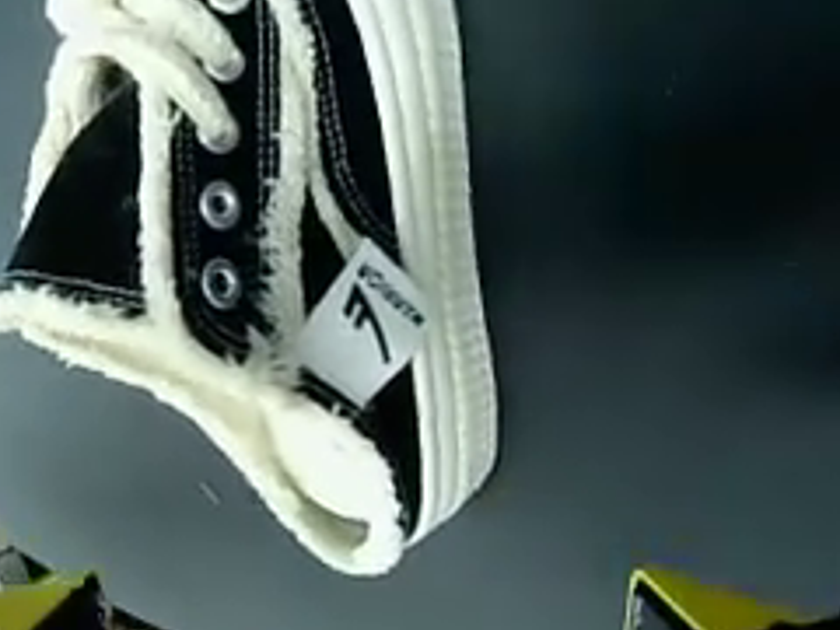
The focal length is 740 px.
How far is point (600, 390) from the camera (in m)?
0.21
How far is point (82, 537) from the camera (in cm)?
54.9
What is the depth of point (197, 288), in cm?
16.3
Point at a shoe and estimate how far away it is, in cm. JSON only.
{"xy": [243, 246], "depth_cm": 17.2}
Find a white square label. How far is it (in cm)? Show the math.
Position in the image: (372, 316)
Opposite edges: (326, 384), (406, 274)
Size in the image = √((406 - 326)² + (384 - 274)²) = 136 px
Real size ≈ 3.7 cm
Depth = focal length · real size / size in the image = 740 · 3.7 / 136 = 20.1 cm
